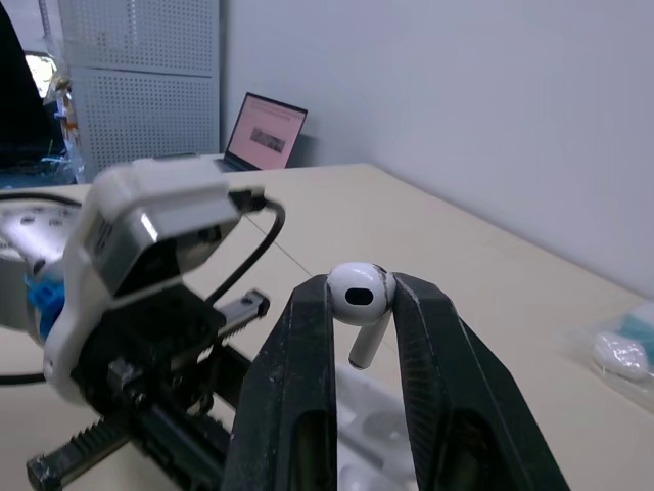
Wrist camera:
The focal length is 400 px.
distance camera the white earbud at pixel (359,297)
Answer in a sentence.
The white earbud at pixel (359,297) sits 0.096 m from the camera.
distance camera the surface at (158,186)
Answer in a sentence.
The surface at (158,186) sits 0.123 m from the camera.
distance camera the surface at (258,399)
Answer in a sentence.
The surface at (258,399) sits 0.061 m from the camera.
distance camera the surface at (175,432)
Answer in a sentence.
The surface at (175,432) sits 0.134 m from the camera.
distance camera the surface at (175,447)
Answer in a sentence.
The surface at (175,447) sits 0.131 m from the camera.
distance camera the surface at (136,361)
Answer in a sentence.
The surface at (136,361) sits 0.139 m from the camera.
